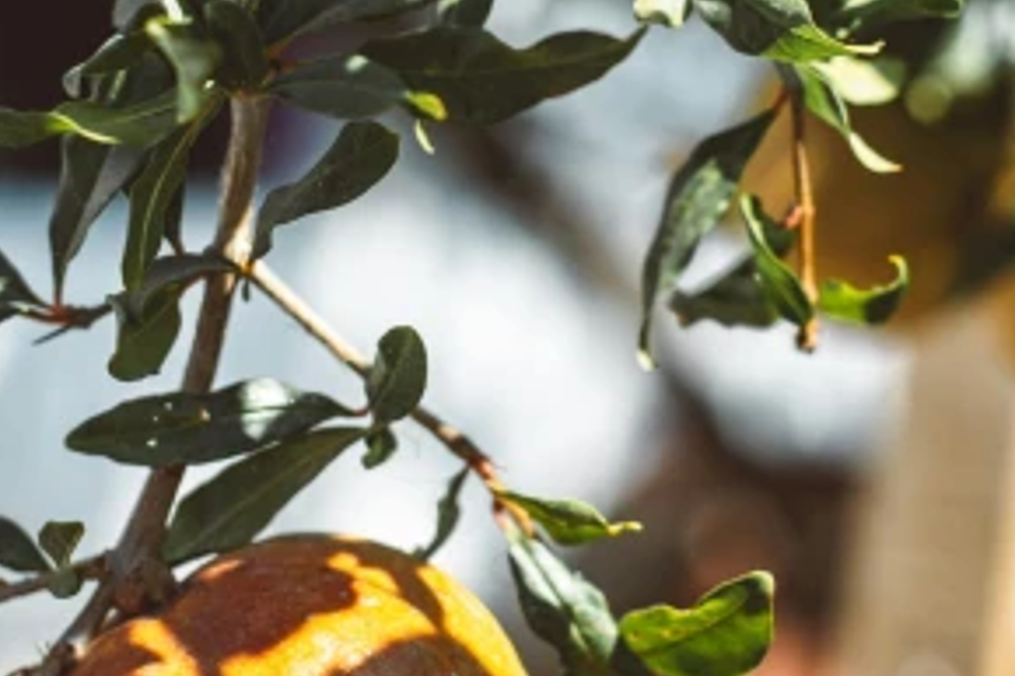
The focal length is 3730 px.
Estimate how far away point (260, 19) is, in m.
0.56
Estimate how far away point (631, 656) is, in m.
0.59
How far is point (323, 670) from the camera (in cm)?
57.4
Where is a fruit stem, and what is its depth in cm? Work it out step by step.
Position in the image: (201, 359)
Opposite edges: (127, 604), (264, 99)
Size in pixels = √((264 − 127)² + (604 − 99)²) = 523 px
Real size ≈ 8.2 cm
Depth = focal length × real size / size in pixels = 3730 × 8.2 / 523 = 58.5 cm
